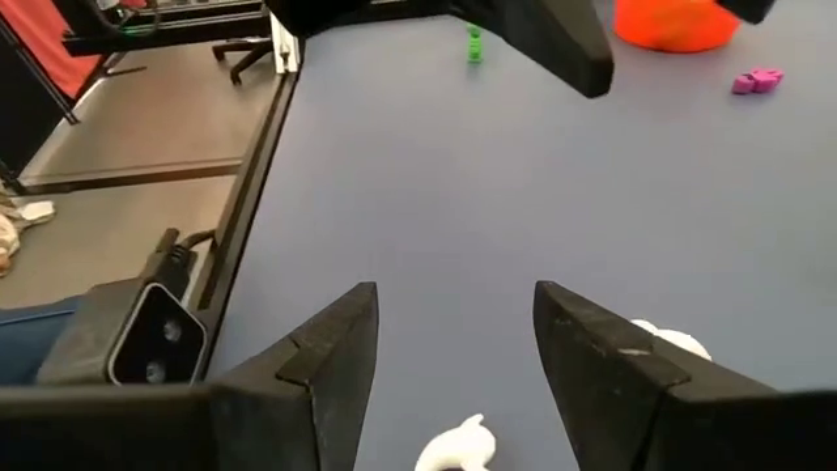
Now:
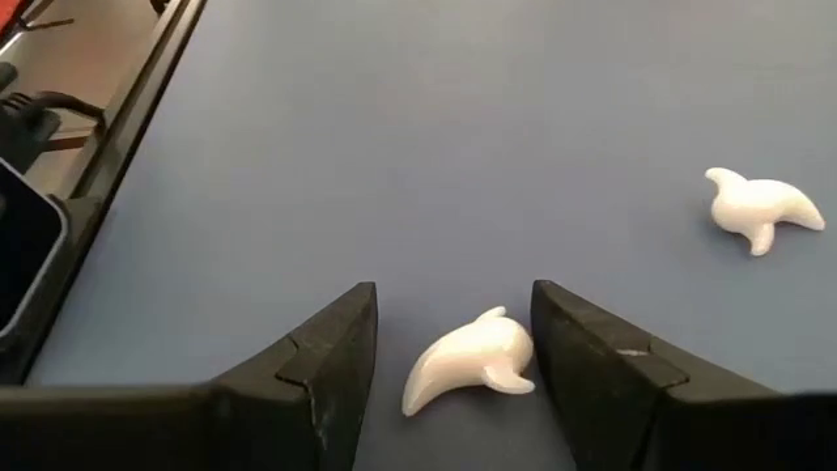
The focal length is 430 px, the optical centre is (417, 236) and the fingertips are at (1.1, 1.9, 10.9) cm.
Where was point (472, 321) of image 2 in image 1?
[458, 425]
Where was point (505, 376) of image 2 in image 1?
[474, 468]
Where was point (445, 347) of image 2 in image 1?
[436, 446]
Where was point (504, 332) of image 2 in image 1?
[479, 439]
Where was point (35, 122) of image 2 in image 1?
[187, 261]
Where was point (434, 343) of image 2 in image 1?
[430, 441]
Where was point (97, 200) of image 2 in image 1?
[218, 310]
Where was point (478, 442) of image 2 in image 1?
out of view
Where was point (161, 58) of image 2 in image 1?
[253, 180]
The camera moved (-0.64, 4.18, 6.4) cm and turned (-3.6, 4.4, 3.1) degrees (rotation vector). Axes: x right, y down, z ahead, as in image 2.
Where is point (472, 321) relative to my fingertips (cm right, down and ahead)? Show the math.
Match in image 1: (458, 425)
Lens distortion: small
With the camera's turn undone = (458, 425) rotated by (3.6, -4.4, -3.1) degrees = (433, 391)
Parallax in y = 391 - 321 = 70 px
Pixels from centre = 391 - 236 = 155 px
Depth = (focal length · move down - pixels from centre · move ahead) / parallax = (430 · 4.18 - 155 · 6.4) / 70 = (1797.4 - 992) / 70 = 805.4 / 70 = 11.5 cm
Right of the camera = (x - centre x) · depth / focal length = (472 - 417) · 11.5 / 430 = 1.5 cm
Down from the camera = (y - centre y) · depth / focal length = (321 - 236) · 11.5 / 430 = 2.3 cm
Offset = (right, down, depth) - fingertips = (1.5, 2.3, 11.5) - (1.1, 1.9, 10.9) = (0.4, 0.4, 0.6) cm
Between the fingers? yes
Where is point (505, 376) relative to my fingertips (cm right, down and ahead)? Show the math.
Match in image 1: (474, 468)
Lens distortion: small
With the camera's turn undone = (474, 468) rotated by (3.6, -4.4, -3.1) degrees = (451, 430)
Parallax in x = 451 - 505 = -54 px
Pixels from centre = 451 - 417 = 34 px
Depth = (focal length · move right - pixels from centre · move ahead) / parallax = (430 · (-0.64) - 34 · 6.4) / (-54) = (-275.2 - 217.6) / (-54) = -492.8 / (-54) = 9.1 cm
Right of the camera = (x - centre x) · depth / focal length = (505 - 417) · 9.1 / 430 = 1.9 cm
Down from the camera = (y - centre y) · depth / focal length = (376 - 236) · 9.1 / 430 = 3.0 cm
Offset = (right, down, depth) - fingertips = (1.9, 3.0, 9.1) - (1.1, 1.9, 10.9) = (0.8, 1.1, -1.8) cm
Between the fingers? yes
